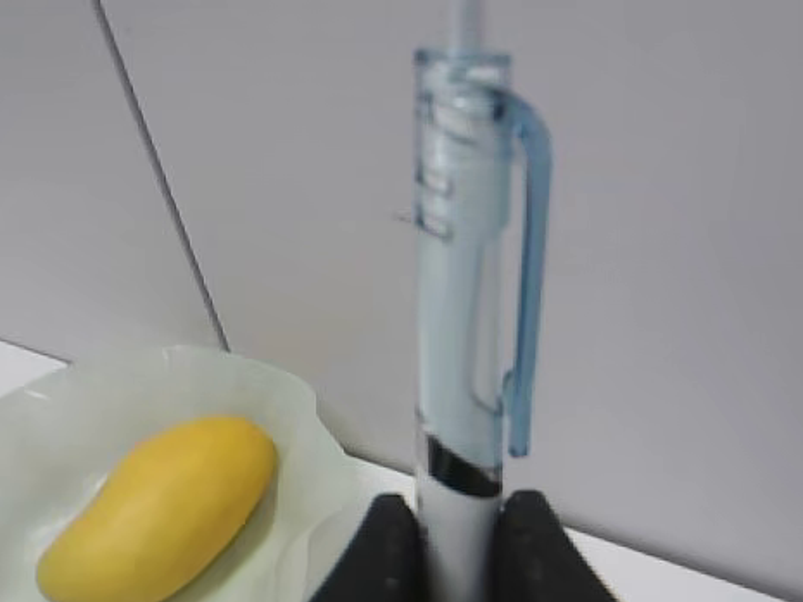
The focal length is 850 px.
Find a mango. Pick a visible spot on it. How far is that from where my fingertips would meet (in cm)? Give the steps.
Where the fingertips would meet: pixel (461, 559), depth ≈ 12.1 cm
Mango: pixel (180, 495), depth ≈ 41.0 cm
Ahead = object depth - fingertip depth = 41.0 - 12.1 = 28.9 cm
Right of the fingertips ≈ -13.8 cm
Down from the fingertips ≈ 2.9 cm
Total distance = sqrt(ahead^2 + right^2 + down^2) = sqrt(28.9^2 + (-13.8)^2 + 2.9^2) = 32.2 cm
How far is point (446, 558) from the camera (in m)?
0.108
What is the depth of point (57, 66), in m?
0.375
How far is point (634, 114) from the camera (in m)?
0.266
